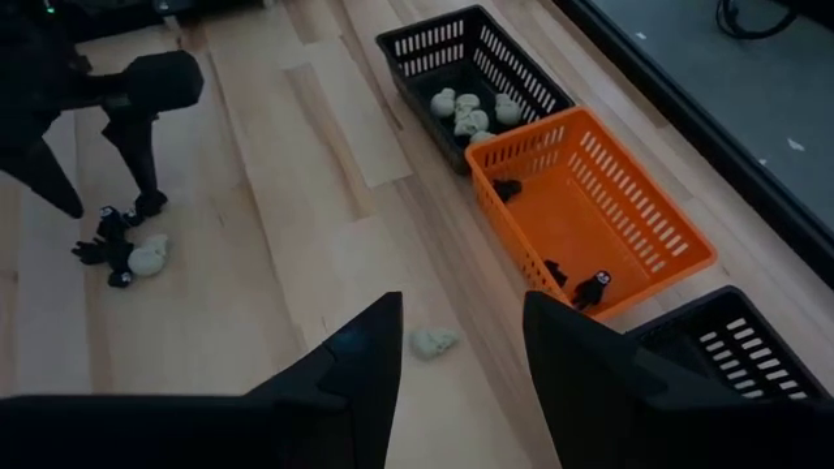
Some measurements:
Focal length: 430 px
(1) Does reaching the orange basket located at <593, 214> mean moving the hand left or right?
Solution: Right.
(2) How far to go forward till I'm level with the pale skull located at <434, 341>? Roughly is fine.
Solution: 16 cm.
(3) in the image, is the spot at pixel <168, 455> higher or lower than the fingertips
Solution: Lower.
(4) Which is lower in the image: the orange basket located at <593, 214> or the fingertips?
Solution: The fingertips.
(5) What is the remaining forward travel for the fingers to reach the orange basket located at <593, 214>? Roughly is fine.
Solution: 25 cm.
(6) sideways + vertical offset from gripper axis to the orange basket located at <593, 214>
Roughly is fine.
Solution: Right by 14 cm, down by 5 cm.
